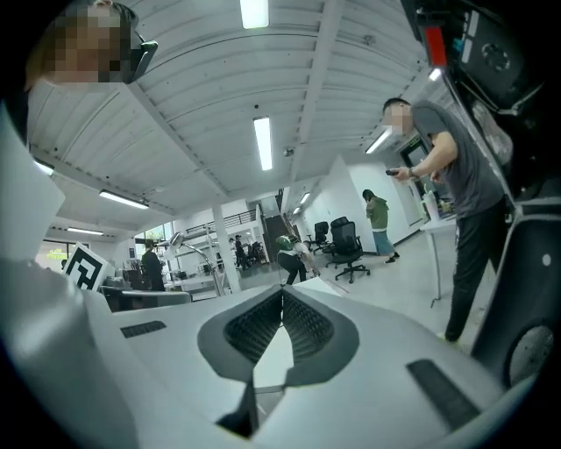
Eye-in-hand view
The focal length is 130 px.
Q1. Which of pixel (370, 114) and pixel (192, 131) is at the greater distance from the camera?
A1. pixel (370, 114)

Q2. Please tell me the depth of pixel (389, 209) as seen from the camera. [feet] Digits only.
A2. 9.4

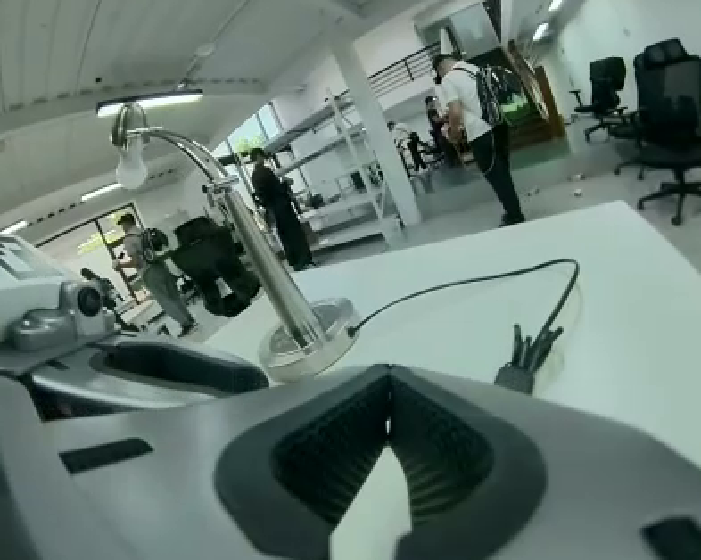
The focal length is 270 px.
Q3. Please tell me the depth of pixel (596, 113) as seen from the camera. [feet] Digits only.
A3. 7.1

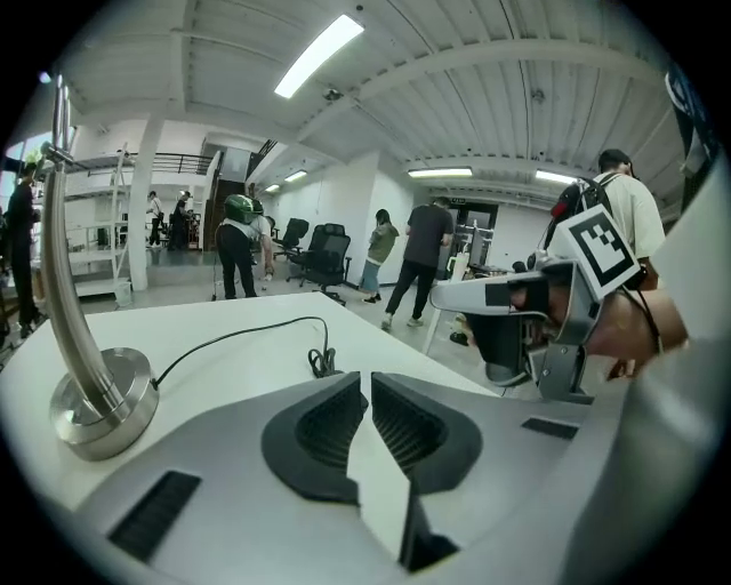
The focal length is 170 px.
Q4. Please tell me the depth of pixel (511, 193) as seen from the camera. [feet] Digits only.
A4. 9.2

